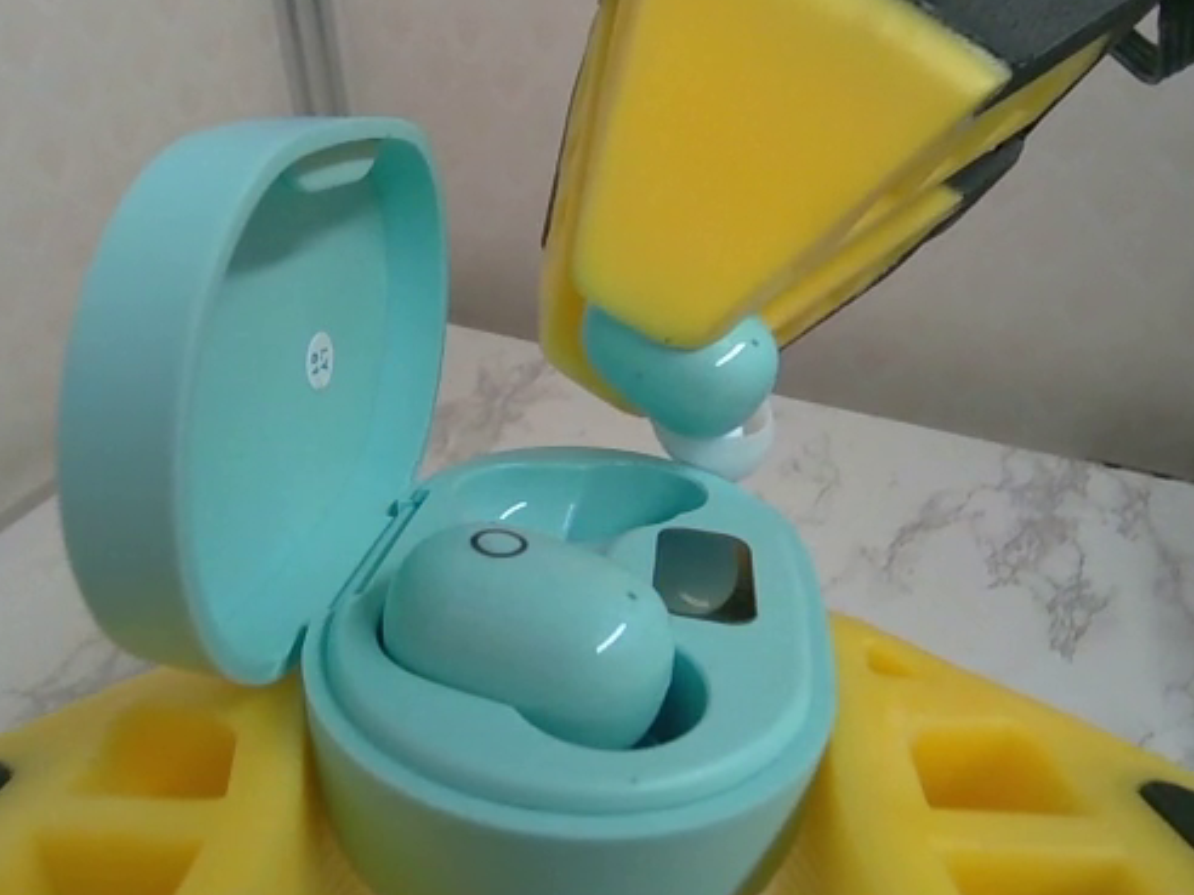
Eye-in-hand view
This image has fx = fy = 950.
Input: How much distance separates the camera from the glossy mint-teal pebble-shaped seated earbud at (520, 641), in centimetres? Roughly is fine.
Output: 6 cm.
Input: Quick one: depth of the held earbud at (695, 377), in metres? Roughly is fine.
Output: 0.09 m.
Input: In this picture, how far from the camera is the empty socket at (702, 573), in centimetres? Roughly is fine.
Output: 8 cm.
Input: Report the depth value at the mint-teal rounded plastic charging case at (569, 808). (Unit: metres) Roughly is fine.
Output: 0.05 m.
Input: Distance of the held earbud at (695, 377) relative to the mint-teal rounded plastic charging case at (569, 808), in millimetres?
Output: 46 mm.
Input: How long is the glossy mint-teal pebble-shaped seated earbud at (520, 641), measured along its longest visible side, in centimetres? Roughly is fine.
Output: 2 cm.
